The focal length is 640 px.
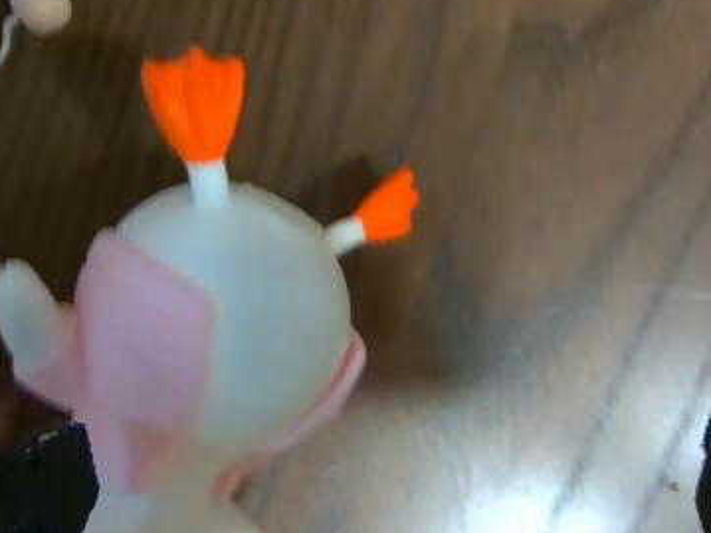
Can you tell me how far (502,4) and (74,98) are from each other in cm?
10.5

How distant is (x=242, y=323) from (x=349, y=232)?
4.2 cm

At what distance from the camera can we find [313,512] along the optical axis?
156 millimetres

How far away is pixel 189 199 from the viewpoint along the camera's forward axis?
0.115 meters

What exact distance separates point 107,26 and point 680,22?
14.0cm

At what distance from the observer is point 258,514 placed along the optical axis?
0.156 m

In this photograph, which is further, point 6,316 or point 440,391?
point 440,391

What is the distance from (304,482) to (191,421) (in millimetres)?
53

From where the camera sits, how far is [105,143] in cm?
15.2

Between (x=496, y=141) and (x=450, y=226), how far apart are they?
0.078ft

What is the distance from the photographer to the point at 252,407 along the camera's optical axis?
0.374 ft

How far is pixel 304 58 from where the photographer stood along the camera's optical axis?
153mm

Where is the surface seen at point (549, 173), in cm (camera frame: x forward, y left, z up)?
(15.6, -4.8, 2.3)

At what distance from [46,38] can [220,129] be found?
6.9cm

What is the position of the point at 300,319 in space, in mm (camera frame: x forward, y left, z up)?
(115, 10, -9)

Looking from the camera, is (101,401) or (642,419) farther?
(642,419)

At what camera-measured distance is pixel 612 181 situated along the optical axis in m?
0.156

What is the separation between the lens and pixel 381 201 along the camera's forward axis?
14.8 cm

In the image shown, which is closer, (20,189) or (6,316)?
(6,316)

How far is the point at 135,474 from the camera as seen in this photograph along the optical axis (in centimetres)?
11.6

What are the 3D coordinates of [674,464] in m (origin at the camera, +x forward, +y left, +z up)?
(0.159, -0.080, -0.050)
